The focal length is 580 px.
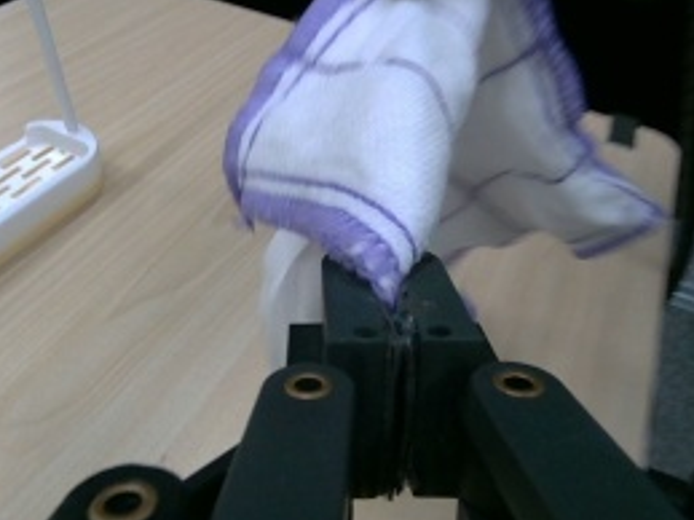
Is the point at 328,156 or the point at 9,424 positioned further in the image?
the point at 9,424

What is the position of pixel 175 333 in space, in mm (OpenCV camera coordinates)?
(-88, 38, 296)

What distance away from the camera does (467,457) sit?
80 millimetres

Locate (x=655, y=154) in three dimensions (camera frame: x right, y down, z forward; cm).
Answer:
(23.7, -8.2, 45.3)

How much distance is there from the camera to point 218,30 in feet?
1.748

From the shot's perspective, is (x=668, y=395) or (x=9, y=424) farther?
(x=668, y=395)

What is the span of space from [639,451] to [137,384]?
238 millimetres

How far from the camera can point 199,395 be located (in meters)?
0.273

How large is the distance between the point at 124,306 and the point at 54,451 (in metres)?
0.081

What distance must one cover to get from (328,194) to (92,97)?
0.380 meters

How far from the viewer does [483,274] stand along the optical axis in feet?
1.144

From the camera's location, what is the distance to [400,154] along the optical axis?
0.130 m

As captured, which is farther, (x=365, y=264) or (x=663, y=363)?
(x=663, y=363)

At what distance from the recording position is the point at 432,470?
8.3 cm

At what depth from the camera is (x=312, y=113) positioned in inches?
5.66

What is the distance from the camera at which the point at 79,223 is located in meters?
0.343

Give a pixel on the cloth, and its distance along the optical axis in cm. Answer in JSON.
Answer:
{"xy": [392, 130], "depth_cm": 13.2}

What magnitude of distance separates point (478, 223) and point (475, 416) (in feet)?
0.438
